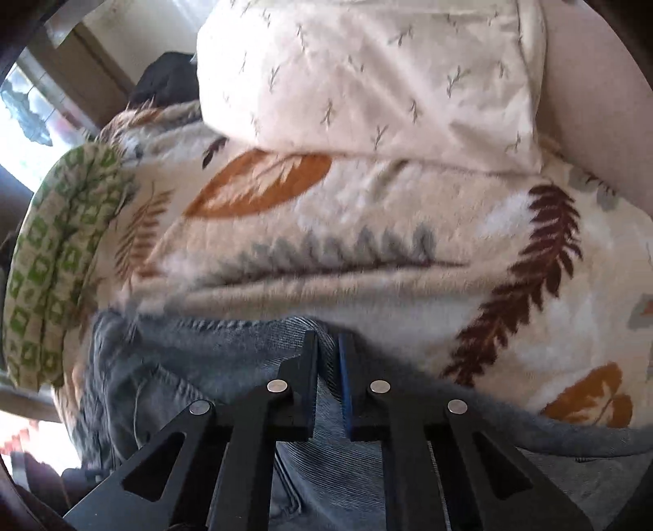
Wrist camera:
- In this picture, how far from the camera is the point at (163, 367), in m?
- 0.136 m.
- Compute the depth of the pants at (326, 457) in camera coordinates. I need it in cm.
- 10.0 cm.
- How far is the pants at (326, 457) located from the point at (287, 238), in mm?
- 152 mm.
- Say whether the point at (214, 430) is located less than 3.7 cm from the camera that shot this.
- No.
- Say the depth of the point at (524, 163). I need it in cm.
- 12.1 cm.
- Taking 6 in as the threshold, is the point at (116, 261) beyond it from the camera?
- Yes.
